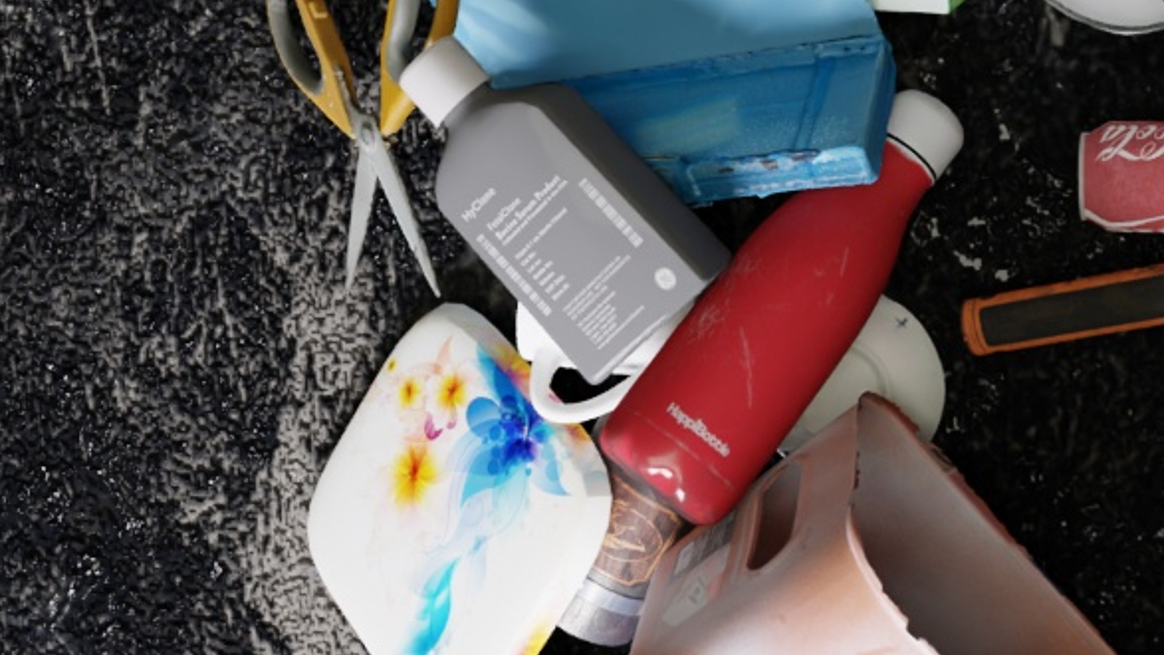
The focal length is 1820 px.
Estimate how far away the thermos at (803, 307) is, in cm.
88.9
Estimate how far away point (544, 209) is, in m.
0.854
